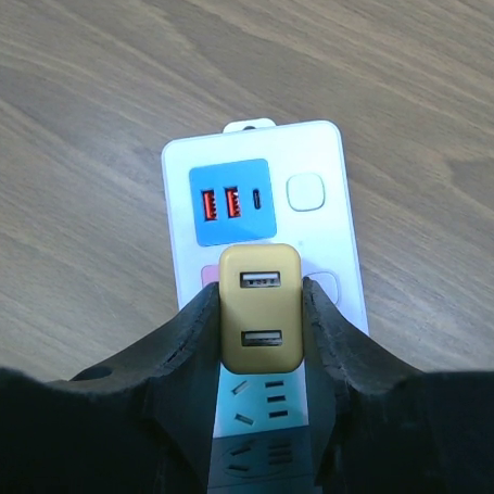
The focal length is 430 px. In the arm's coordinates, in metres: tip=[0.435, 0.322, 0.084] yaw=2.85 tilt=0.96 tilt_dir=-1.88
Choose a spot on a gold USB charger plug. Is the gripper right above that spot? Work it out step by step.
Gold USB charger plug: pixel (258, 274)
Spot straight below the gripper: (263, 291)
Error right in the image ~ -0.002 m
Error up in the image ~ 0.006 m
Image right, in the arm's axes = (cos(yaw), sin(yaw)) = (cos(2.85), sin(2.85)) = (-0.958, 0.287)
Image up, in the arm's axes = (-sin(yaw), cos(yaw)) = (-0.287, -0.958)
Move = error right * image right + error up * image up = -0.002 * (-0.958, 0.287) + 0.006 * (-0.287, -0.958) = (0.000, -0.006) m
Target = tip + move = (0.435, 0.322) + (0.000, -0.006) = (0.435, 0.316) m
Distance to move = sqrt(0.000**2 + (-0.006)**2) = 0.006 m
Lined up (within 0.02 m)? 0.006 < 0.02, so yes
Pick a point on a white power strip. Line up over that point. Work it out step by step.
White power strip: pixel (285, 173)
Spot straight below the gripper: (263, 291)
Error right in the image ~ 0.008 m
Error up in the image ~ 0.048 m
Image right, in the arm's axes = (cos(yaw), sin(yaw)) = (cos(2.85), sin(2.85)) = (-0.958, 0.287)
Image up, in the arm's axes = (-sin(yaw), cos(yaw)) = (-0.287, -0.958)
Move = error right * image right + error up * image up = 0.008 * (-0.958, 0.287) + 0.048 * (-0.287, -0.958) = (-0.021, -0.044) m
Target = tip + move = (0.435, 0.322) + (-0.021, -0.044) = (0.414, 0.278) m
Distance to move = sqrt((-0.021)**2 + (-0.044)**2) = 0.049 m
Lined up already (within 0.02 m)? 0.049 >= 0.02, so no
